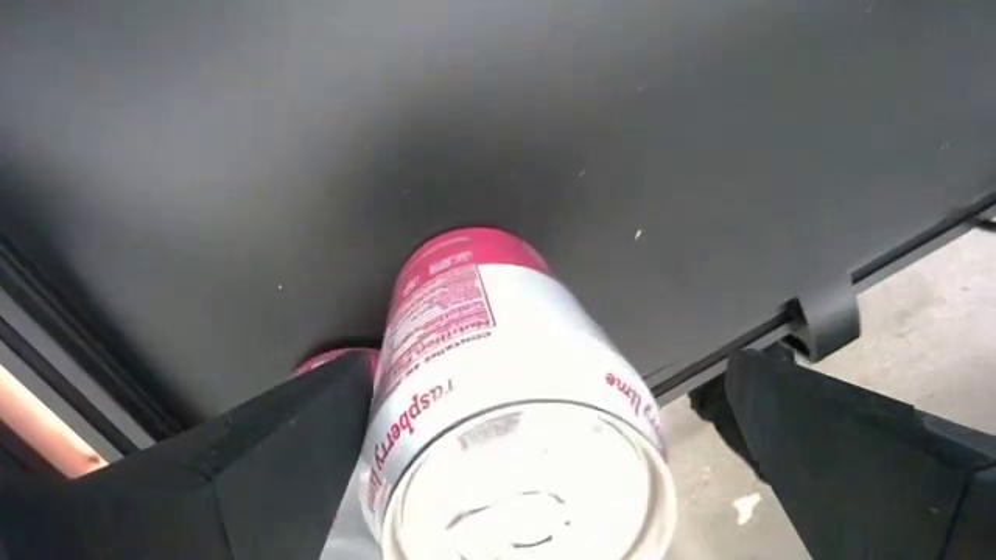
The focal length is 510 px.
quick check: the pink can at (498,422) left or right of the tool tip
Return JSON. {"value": "left"}
